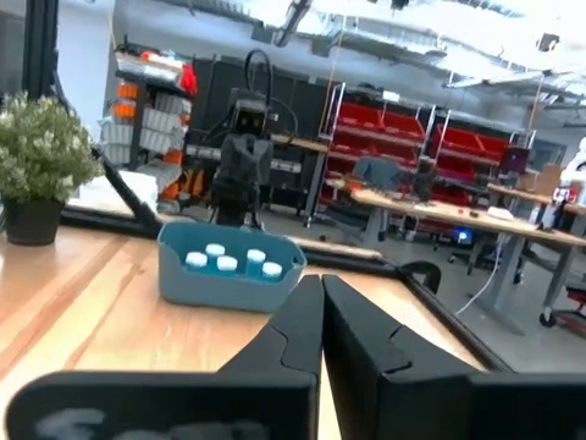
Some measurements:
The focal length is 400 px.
the teal bin at (238, 292) - width: 0.184 m
the potted plant at (25, 160) ↔ the larger white cap at (214, 249) distance: 0.280 m
sensor-to-potted plant at (25, 160) distance: 0.526 m
